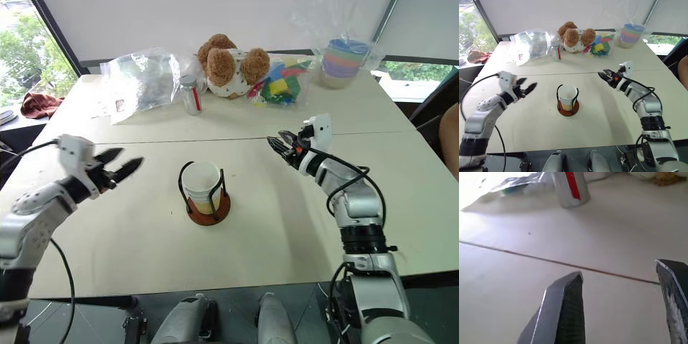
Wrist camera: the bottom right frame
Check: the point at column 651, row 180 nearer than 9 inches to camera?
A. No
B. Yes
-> A
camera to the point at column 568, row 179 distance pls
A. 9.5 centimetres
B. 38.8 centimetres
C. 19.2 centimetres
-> B
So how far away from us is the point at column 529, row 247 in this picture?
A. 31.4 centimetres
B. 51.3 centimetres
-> A
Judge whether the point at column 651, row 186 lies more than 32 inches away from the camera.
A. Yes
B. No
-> B
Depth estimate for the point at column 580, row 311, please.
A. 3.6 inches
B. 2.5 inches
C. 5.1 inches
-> A
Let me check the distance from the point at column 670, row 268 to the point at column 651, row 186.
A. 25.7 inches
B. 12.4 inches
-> B
